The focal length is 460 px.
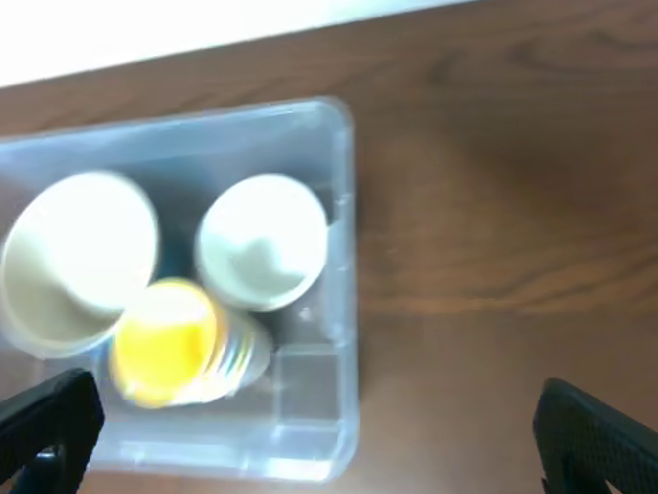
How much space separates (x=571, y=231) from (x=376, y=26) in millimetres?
316

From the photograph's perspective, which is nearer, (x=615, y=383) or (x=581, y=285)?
(x=615, y=383)

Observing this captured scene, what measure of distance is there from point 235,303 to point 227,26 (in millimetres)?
344

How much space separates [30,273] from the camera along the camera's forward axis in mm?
434

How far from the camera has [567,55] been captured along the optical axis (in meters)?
0.48

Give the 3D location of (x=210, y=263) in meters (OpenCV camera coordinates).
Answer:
(-0.109, 0.015, 0.415)

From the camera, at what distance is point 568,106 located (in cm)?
46.5

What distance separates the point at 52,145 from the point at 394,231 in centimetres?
33.7

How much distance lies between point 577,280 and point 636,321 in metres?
0.06

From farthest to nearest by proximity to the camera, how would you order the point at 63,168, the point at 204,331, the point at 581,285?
the point at 63,168 > the point at 581,285 > the point at 204,331

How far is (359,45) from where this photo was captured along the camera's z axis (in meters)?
0.53

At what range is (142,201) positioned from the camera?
0.41 metres

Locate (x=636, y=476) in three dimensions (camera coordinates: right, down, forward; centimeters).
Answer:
(4.5, 3.3, 6.8)

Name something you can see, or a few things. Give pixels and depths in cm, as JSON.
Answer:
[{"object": "container", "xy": [343, 193], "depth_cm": 34.4}]

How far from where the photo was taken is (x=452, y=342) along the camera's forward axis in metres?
0.42

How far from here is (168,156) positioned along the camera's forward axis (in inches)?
17.11

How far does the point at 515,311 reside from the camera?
16.57 inches
